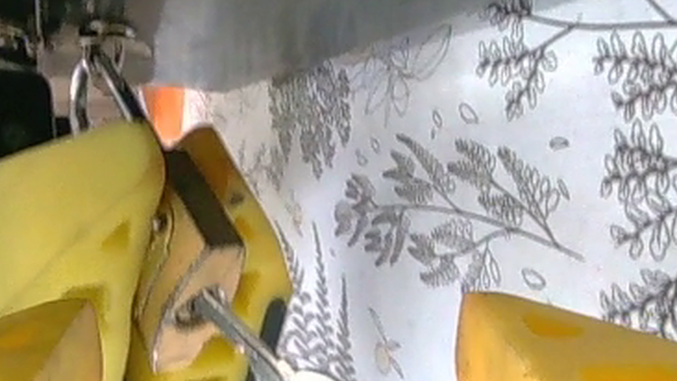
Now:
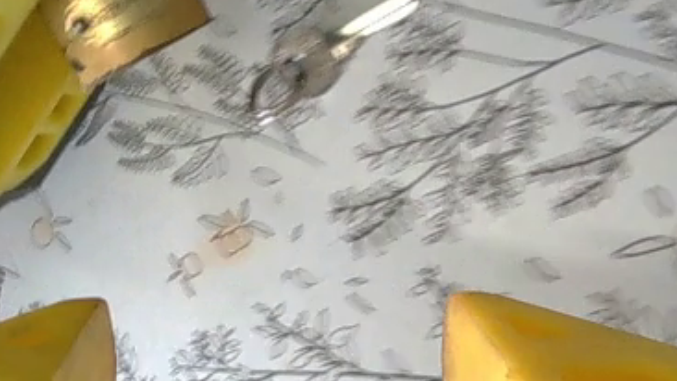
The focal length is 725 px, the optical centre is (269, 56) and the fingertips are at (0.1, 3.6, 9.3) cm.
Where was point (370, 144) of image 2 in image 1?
[623, 224]
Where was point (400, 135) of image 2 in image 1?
[651, 208]
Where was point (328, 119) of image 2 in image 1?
[575, 199]
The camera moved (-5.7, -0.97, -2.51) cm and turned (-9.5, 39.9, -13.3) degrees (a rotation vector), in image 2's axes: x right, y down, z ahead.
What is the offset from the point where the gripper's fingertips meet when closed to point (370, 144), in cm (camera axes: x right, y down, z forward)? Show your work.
Match in image 1: (623, 224)
Lens distortion: small
Without the rotation = (623, 224) rotated by (9.5, -39.9, 13.3) degrees = (61, 103)
Shift in x = 61 - 370 = -309 px
Pixels from centre = 61 - 269 = -208 px
Depth = (focal length * move right - pixels from centre * move ahead) / shift = (725 * (-5.7) - (-208) * (-2.51)) / (-309) = (-4132.5 - 522.08) / (-309) = -4654.58 / (-309) = 15.1 cm
Right of the camera = (x - centre x) * depth / focal length = (370 - 269) * 15.1 / 725 = 2.1 cm
Down from the camera = (y - centre y) * depth / focal length = (144 - 56) * 15.1 / 725 = 1.8 cm
Offset = (right, down, depth) - fingertips = (2.1, 1.8, 15.1) - (0.1, 3.6, 9.3) = (2.0, -1.8, 5.8) cm
Between the fingers? no
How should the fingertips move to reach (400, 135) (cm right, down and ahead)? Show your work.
Match in image 1: (651, 208)
Lens distortion: small
Without the rotation = (651, 208) rotated by (9.5, -39.9, 13.3) degrees = (88, 92)
Shift in x = 88 - 400 = -312 px
Pixels from centre = 88 - 269 = -181 px
Depth = (focal length * move right - pixels from centre * move ahead) / shift = (725 * (-5.7) - (-181) * (-2.51)) / (-312) = (-4132.5 - 454.31) / (-312) = -4586.81 / (-312) = 14.7 cm
Right of the camera = (x - centre x) * depth / focal length = (400 - 269) * 14.7 / 725 = 2.7 cm
Down from the camera = (y - centre y) * depth / focal length = (135 - 56) * 14.7 / 725 = 1.6 cm
Offset = (right, down, depth) - fingertips = (2.7, 1.6, 14.7) - (0.1, 3.6, 9.3) = (2.6, -2.0, 5.4) cm
Between the fingers? no
